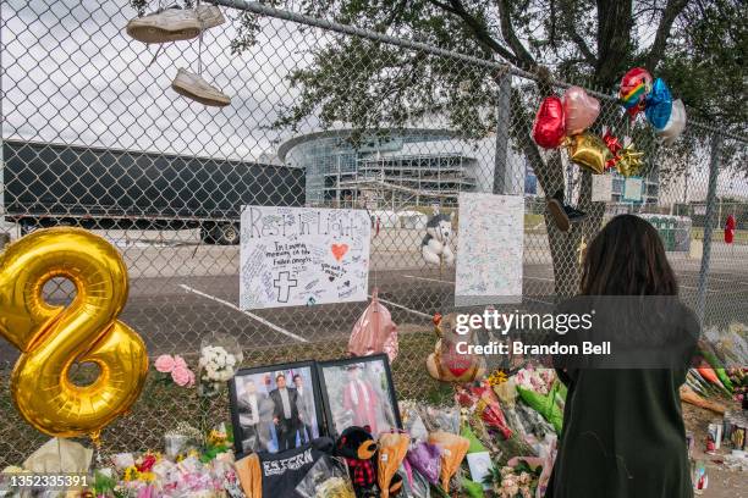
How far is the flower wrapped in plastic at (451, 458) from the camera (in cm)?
251.0
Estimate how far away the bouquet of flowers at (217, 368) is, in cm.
231.1
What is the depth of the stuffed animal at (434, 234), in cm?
312.5
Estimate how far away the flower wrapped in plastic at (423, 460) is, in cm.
248.4
